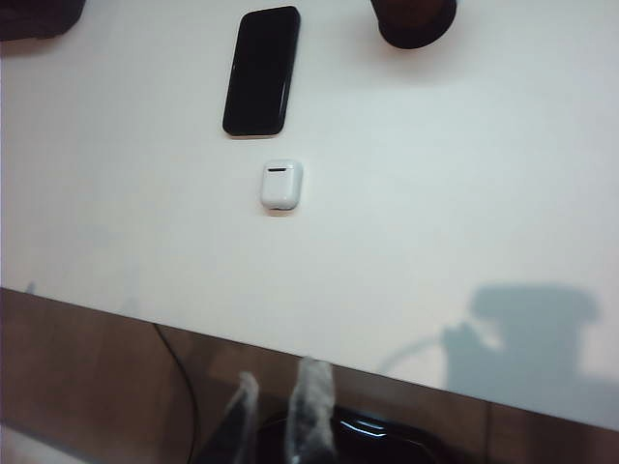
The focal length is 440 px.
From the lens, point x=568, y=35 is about 16.4 inches away.
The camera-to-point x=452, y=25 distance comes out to 18.3 inches.
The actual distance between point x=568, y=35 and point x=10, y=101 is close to 32.3 inches.
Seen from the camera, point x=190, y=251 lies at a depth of 20.5 inches.
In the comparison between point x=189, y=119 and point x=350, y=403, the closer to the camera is point x=189, y=119.
